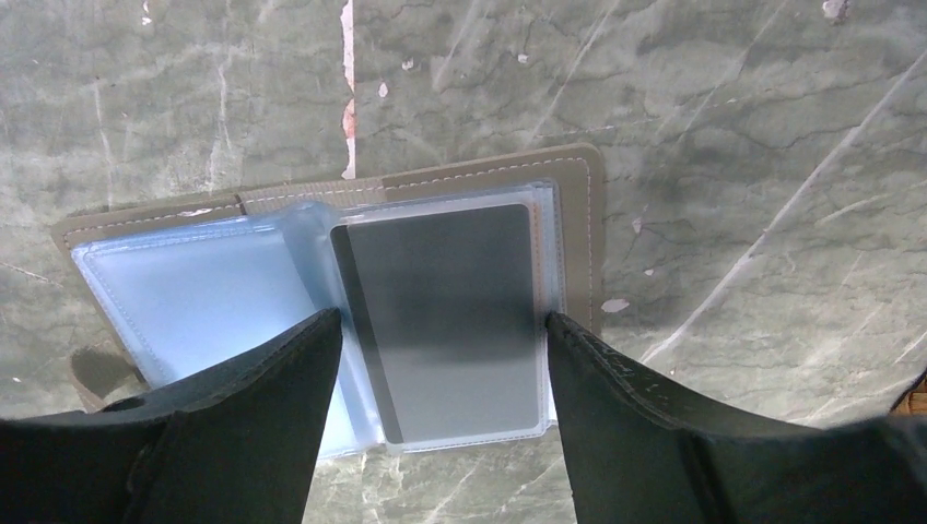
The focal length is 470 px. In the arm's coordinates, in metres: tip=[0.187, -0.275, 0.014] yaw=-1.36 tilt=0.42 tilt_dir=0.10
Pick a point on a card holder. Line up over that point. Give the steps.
Card holder: pixel (435, 270)
Spot straight below the gripper: (442, 320)
Error right in the picture ≈ -0.002 m
Error up in the picture ≈ 0.019 m
Picture right, in the arm's axes = (cos(yaw), sin(yaw)) = (cos(-1.36), sin(-1.36)) = (0.209, -0.978)
Picture up, in the arm's axes = (-sin(yaw), cos(yaw)) = (0.978, 0.209)
Move = error right × picture right + error up × picture up = -0.002 × (0.209, -0.978) + 0.019 × (0.978, 0.209) = (0.018, 0.006) m
Goal = tip + move = (0.187, -0.275) + (0.018, 0.006) = (0.205, -0.269) m
Length of the move = √(0.018² + 0.006²) = 0.019 m
Lined up before moving (within 0.02 m)? 0.019 < 0.02, so yes
